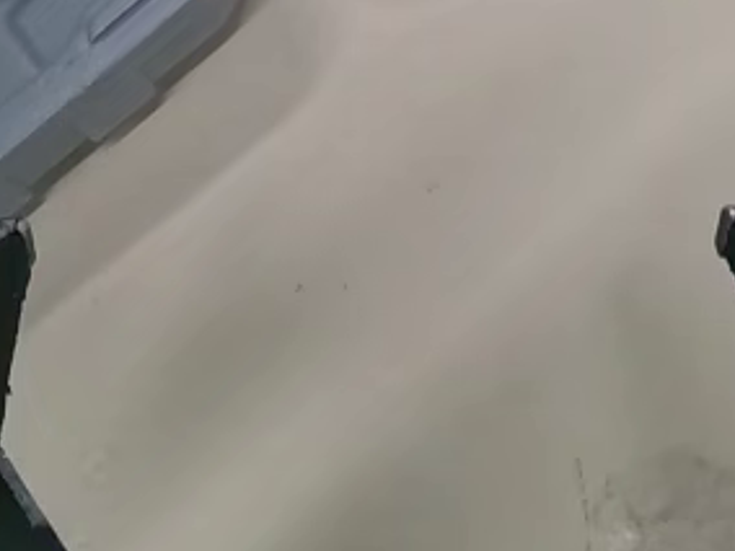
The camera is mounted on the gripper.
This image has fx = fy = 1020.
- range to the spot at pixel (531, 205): 152mm.
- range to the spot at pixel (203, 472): 151mm.
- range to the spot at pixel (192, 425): 152mm.
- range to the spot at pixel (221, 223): 156mm.
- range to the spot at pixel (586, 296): 149mm.
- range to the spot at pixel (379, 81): 158mm.
